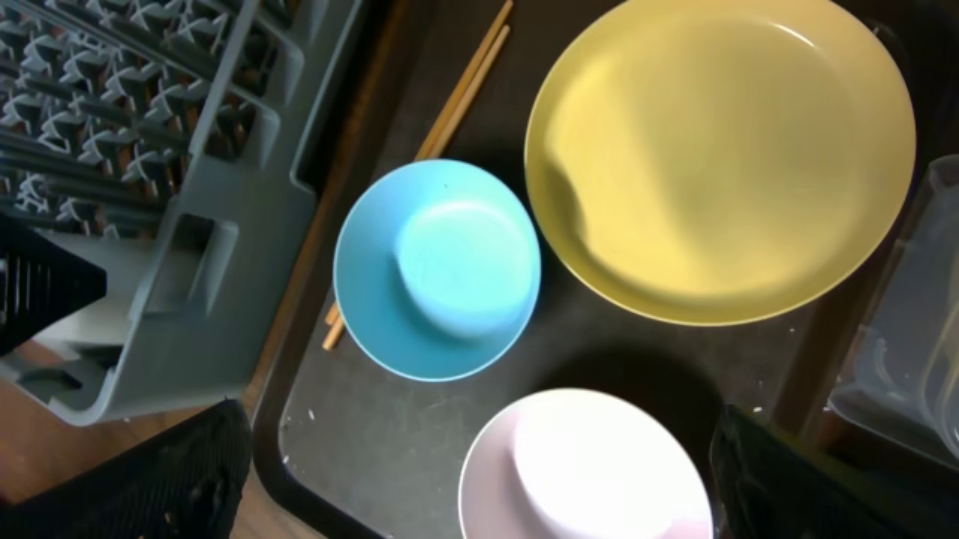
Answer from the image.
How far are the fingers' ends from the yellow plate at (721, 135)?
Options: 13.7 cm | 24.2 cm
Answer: 24.2 cm
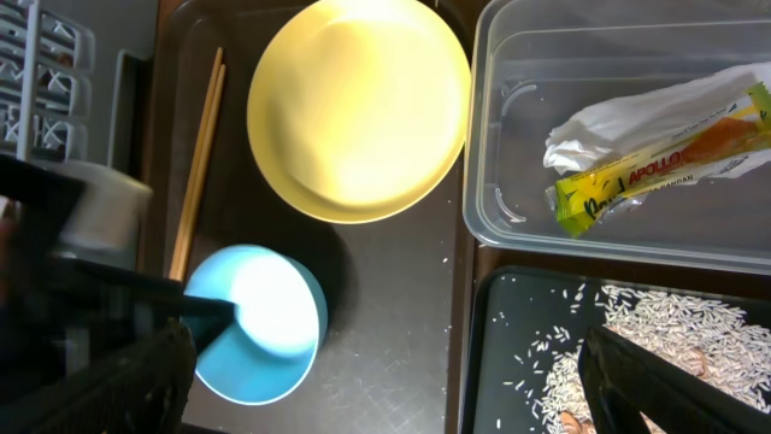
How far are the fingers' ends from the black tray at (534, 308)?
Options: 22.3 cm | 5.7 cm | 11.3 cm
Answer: 22.3 cm
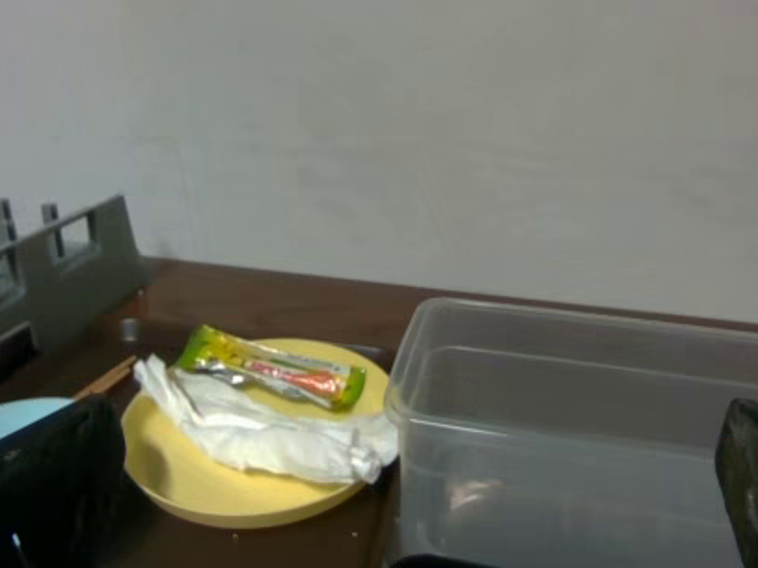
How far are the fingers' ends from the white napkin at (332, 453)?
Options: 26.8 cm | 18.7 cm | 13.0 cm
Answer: 26.8 cm
